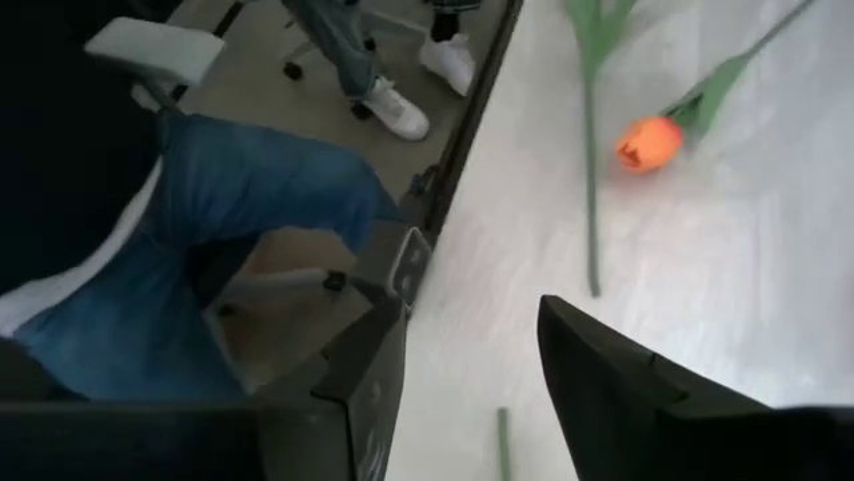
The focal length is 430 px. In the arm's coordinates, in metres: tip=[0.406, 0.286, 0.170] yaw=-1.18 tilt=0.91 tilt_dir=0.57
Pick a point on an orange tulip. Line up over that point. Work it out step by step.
Orange tulip: pixel (650, 142)
Spot straight below the gripper: (516, 415)
Error right in the image ≈ 0.099 m
Error up in the image ≈ 0.148 m
Image right, in the arm's axes = (cos(yaw), sin(yaw)) = (cos(-1.18), sin(-1.18)) = (0.381, -0.925)
Image up, in the arm's axes = (-sin(yaw), cos(yaw)) = (0.925, 0.381)
Move = error right × image right + error up × image up = 0.099 × (0.381, -0.925) + 0.148 × (0.925, 0.381) = (0.175, -0.035) m
Target = tip + move = (0.406, 0.286) + (0.175, -0.035) = (0.581, 0.251) m
Length of the move = √(0.175² + (-0.035)²) = 0.178 m
Lined up already (within 0.02 m)? 0.178 ≥ 0.02, so no
